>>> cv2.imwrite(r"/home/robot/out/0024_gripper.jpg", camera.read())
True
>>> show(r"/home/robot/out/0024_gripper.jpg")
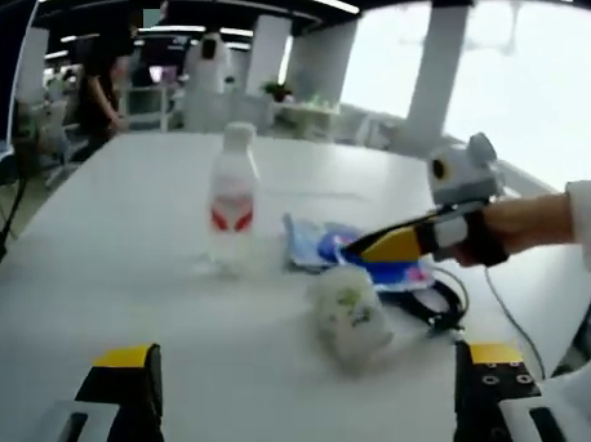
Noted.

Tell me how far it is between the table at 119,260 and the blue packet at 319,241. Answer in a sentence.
I'd say 11.5 in.
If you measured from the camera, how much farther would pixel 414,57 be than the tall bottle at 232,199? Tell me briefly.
Around 97.8 in deeper.
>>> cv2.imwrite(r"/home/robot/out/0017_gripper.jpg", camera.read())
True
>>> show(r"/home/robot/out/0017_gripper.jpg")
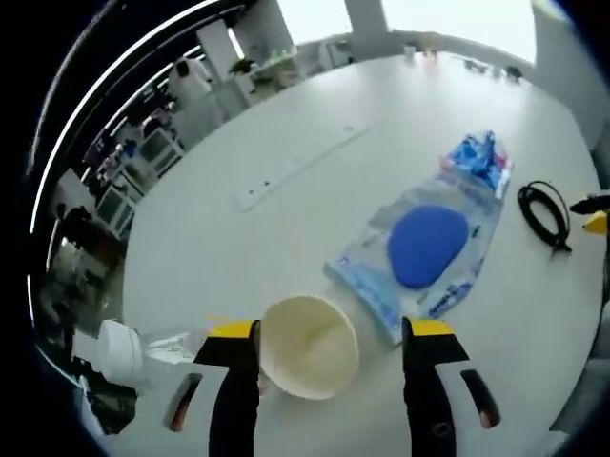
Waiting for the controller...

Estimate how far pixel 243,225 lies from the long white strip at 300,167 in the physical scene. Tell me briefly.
Around 5.6 in.
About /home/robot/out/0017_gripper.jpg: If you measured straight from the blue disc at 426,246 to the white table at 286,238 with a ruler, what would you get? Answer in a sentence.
I'd say 6.9 in.
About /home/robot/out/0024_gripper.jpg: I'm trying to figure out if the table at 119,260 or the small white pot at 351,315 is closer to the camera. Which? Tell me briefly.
The small white pot, I think.
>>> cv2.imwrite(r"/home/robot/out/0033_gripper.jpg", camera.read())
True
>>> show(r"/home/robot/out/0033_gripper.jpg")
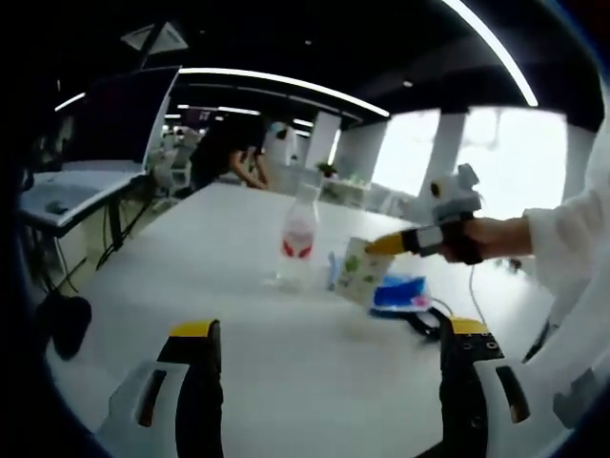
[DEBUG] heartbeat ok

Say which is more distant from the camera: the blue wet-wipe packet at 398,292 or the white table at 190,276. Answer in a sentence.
The blue wet-wipe packet is the farther one.
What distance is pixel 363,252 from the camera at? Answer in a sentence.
The camera is 10.3 in from pixel 363,252.
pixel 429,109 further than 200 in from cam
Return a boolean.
False
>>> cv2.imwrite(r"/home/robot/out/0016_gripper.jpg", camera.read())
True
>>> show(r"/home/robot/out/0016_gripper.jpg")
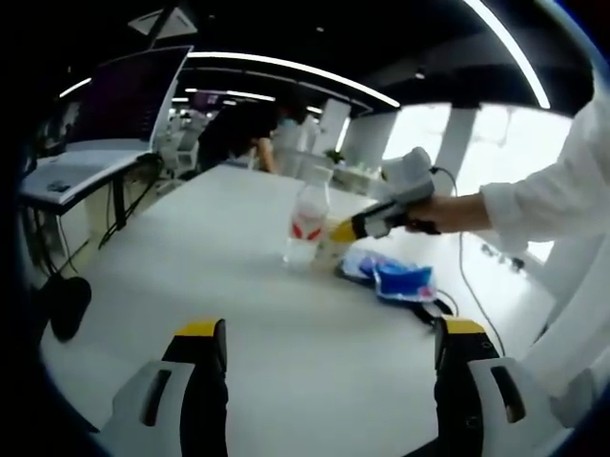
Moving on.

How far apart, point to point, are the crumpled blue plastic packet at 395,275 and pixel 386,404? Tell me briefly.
~9.3 in
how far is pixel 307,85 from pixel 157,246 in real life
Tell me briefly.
About 215.0 in, straight-line.
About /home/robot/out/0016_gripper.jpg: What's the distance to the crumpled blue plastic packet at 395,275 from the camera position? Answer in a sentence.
It's 14.0 in away.
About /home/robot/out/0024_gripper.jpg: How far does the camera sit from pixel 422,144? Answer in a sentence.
That's 110.9 in.
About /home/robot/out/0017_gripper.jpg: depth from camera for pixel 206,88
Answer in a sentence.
That's 59.6 in.
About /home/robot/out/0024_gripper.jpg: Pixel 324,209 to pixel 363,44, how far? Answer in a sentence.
My estimate is 168.9 in.
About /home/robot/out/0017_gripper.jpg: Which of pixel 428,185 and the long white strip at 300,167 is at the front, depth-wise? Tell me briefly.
Pixel 428,185.
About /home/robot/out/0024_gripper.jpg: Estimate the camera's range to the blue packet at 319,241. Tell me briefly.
Somewhere near 16.4 in.
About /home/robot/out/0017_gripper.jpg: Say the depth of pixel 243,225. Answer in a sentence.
It's about 12.1 in away.
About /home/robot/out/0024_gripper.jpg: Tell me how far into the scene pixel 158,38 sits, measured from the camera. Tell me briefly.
Estimated at 92.9 in.
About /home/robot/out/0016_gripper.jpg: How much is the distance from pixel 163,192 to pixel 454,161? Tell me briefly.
~165.8 in
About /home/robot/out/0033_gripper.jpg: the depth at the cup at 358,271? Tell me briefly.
About 10.4 in from the camera.
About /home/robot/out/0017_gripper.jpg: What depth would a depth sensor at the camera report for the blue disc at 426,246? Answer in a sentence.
The camera is 7.8 in from the blue disc at 426,246.
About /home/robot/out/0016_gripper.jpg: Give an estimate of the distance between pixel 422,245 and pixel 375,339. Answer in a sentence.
They're about 22.5 in apart.
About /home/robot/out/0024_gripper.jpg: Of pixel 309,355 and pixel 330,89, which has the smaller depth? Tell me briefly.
Pixel 309,355.
